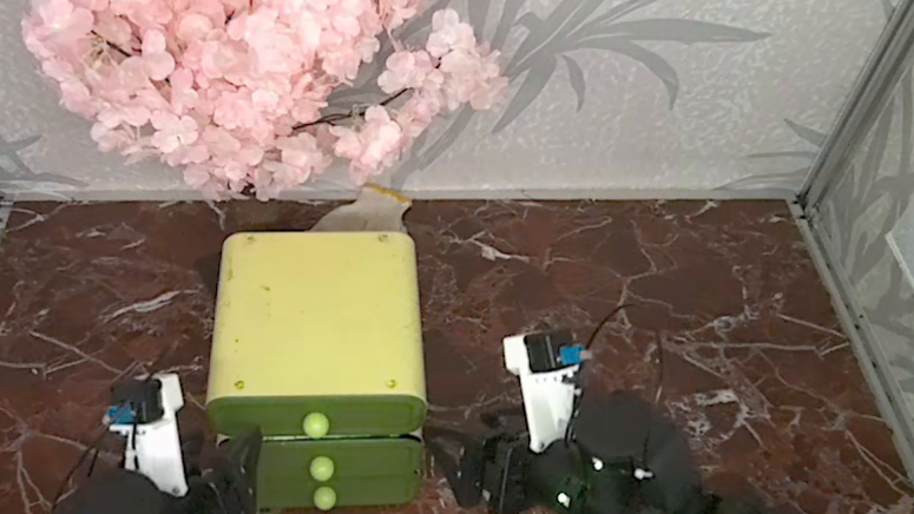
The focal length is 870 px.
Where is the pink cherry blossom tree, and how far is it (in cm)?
(234, 4), 74.8 cm
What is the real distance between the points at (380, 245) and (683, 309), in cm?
46.6
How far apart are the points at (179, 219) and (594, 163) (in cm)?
59.0
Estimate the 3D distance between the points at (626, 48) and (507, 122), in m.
0.179
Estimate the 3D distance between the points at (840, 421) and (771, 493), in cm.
13.6
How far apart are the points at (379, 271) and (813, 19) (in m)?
0.662
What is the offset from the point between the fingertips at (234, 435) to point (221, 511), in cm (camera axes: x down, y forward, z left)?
3.8, -10.3, -0.5
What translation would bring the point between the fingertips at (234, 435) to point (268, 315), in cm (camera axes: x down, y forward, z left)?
-10.2, 6.4, -2.3
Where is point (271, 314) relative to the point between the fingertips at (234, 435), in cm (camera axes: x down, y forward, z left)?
-10.3, 6.4, -2.6
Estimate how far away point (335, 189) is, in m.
1.278
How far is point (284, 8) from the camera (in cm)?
65.9
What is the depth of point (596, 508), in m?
0.631
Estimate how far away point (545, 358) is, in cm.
66.0
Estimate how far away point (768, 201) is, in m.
1.255
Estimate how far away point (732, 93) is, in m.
1.153
